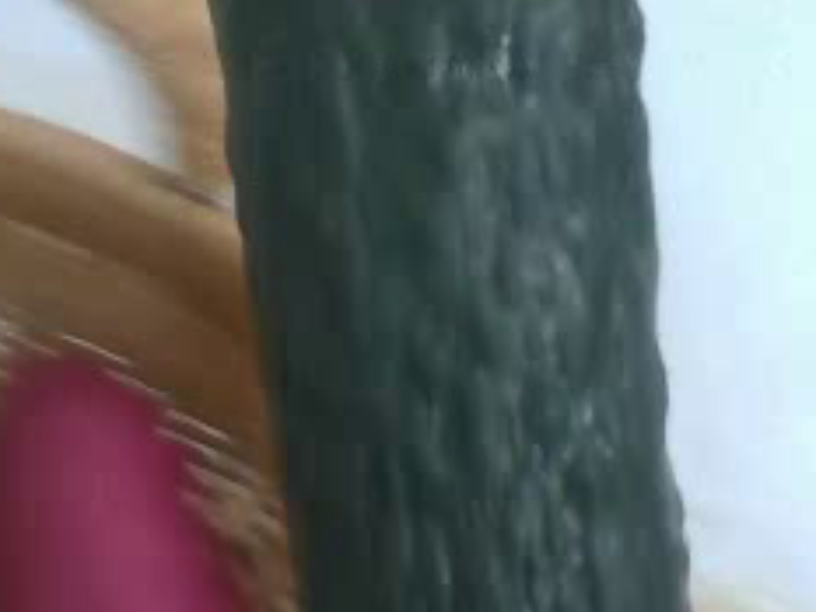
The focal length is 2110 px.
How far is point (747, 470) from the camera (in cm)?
41.1
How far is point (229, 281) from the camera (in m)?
0.368
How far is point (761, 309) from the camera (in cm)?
42.4
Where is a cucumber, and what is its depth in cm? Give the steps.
Pixel: (425, 15)
Edges: (298, 548), (677, 501)
Span in the image = √((677 - 298)² + (548 - 501)²) = 382 px
Actual span ≈ 2.6 cm
Depth = focal length × actual span / span in the image = 2110 × 2.6 / 382 = 14.4 cm
